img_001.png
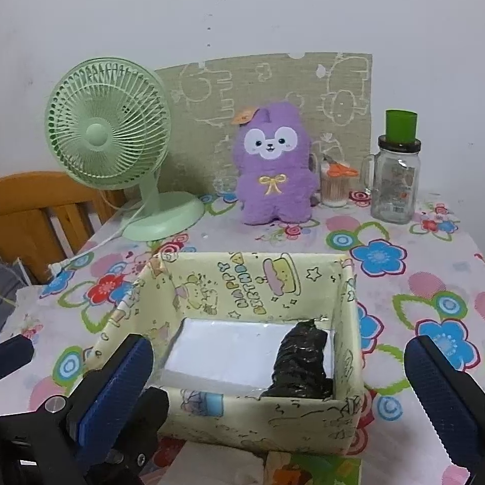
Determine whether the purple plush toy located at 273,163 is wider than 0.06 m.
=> yes
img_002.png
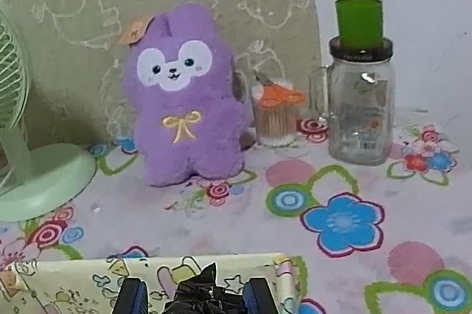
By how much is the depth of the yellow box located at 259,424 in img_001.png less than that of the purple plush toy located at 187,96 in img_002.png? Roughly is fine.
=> 0.27 m
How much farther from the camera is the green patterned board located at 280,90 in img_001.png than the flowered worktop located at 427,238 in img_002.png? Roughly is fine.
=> 0.20 m
